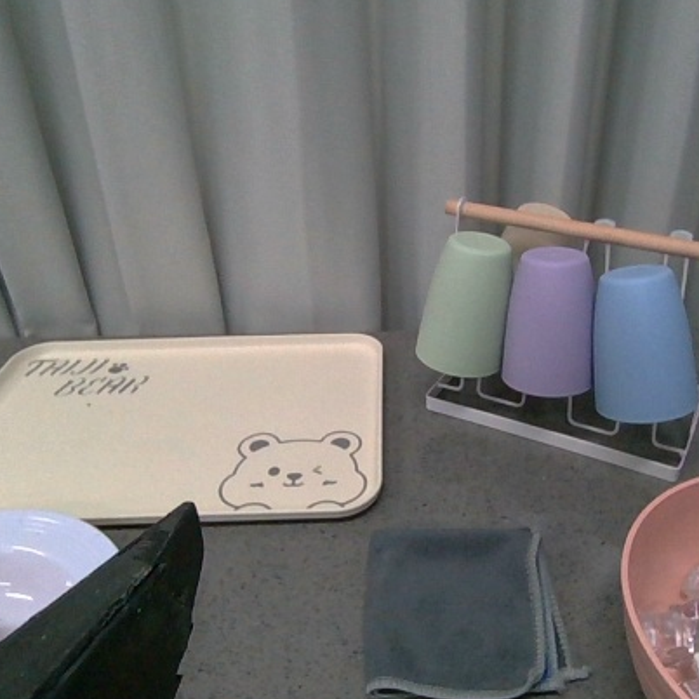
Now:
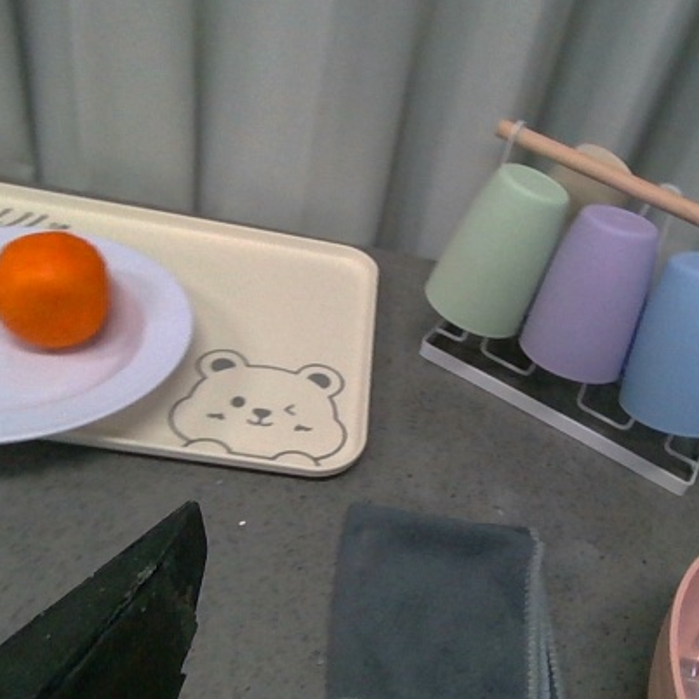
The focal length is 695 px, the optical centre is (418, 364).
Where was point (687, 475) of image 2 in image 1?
[676, 462]
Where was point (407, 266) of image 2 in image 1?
[410, 340]
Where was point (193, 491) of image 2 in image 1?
[243, 545]
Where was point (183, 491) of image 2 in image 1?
[235, 546]
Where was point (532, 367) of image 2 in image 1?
[523, 398]
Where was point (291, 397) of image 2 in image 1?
[317, 460]
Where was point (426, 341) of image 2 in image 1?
[429, 396]
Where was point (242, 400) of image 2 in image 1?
[277, 469]
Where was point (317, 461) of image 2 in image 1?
[343, 505]
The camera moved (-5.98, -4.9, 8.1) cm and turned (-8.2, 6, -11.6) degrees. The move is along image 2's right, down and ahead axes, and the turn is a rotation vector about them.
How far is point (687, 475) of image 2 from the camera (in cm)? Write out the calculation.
In image 1: (676, 462)
Lens distortion: small
With the camera's turn undone = (676, 462) rotated by (8.2, -6, 11.6) degrees = (580, 401)
Disparity in x = 580 - 687 = -107 px
Pixels from centre = 580 - 418 = 162 px
Depth = (focal length * move right - pixels from centre * move ahead) / disparity = (695 * (-5.98) - 162 * 8.1) / (-107) = (-4156.1 - 1312.2) / (-107) = -5468.3 / (-107) = 51.1 cm
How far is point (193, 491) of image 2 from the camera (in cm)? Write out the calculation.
In image 1: (243, 545)
Lens distortion: small
With the camera's turn undone = (243, 545) rotated by (8.2, -6, 11.6) degrees = (145, 401)
Disparity in y = 401 - 491 = -90 px
Pixels from centre = 401 - 364 = 37 px
Depth = (focal length * move down - pixels from centre * move ahead) / disparity = (695 * (-4.9) - 37 * 8.1) / (-90) = (-3405.5 - 299.7) / (-90) = -3705.2 / (-90) = 41.2 cm
